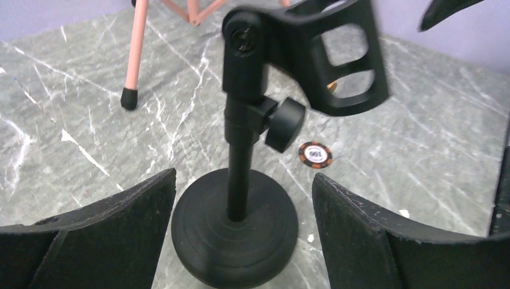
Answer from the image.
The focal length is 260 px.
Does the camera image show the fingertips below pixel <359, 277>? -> nope
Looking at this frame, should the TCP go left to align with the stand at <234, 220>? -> yep
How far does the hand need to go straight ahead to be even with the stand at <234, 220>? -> 0.012m
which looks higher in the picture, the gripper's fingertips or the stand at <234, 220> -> the gripper's fingertips
